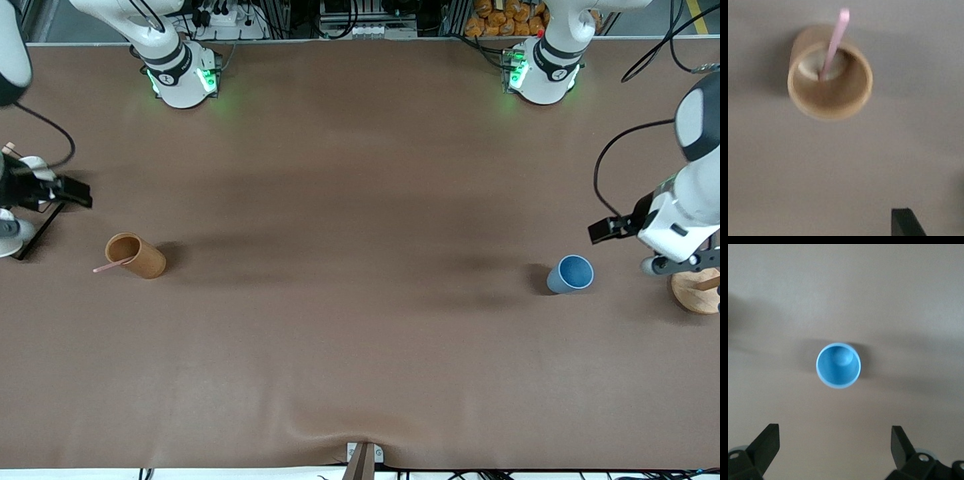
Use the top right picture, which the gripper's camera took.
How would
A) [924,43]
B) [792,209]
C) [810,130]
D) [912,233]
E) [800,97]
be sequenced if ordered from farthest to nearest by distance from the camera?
[792,209]
[810,130]
[924,43]
[800,97]
[912,233]

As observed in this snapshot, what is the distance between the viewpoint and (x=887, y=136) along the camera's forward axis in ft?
1.789

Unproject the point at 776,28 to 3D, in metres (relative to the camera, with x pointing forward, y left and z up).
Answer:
(0.471, 0.086, 0.109)

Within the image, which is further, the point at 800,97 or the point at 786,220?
the point at 786,220

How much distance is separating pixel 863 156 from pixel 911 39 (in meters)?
0.171

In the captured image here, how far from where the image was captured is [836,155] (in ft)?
1.800

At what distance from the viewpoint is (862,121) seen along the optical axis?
53.3cm

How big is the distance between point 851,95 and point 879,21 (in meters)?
0.117

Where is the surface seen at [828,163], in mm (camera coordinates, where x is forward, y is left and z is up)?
(553, 25, -61)

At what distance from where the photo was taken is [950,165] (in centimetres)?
57.2

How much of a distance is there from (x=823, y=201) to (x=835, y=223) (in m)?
0.042

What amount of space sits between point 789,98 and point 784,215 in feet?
0.590

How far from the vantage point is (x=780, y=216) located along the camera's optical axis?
22.82 inches

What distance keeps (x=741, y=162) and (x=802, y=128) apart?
9.8 cm

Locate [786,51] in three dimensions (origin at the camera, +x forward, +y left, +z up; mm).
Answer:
(484, 74, 83)

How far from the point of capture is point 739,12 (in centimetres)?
45.9

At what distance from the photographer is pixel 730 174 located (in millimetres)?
545

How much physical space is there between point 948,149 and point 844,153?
0.464 ft

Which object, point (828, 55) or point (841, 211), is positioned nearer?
point (828, 55)

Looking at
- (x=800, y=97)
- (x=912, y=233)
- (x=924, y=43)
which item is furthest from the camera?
(x=924, y=43)

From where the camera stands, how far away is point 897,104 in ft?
1.731

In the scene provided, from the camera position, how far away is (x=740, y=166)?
54.2cm

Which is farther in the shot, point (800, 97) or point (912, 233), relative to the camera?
point (800, 97)
